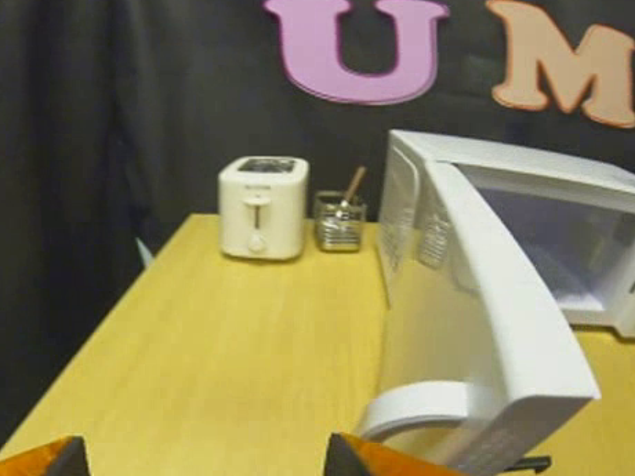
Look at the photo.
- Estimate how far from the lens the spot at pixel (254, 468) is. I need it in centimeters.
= 30.0
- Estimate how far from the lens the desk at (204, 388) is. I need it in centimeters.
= 38.8
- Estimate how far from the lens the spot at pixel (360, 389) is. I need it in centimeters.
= 40.9
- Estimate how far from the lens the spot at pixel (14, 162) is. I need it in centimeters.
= 52.5
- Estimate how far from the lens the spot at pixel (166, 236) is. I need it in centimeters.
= 88.1
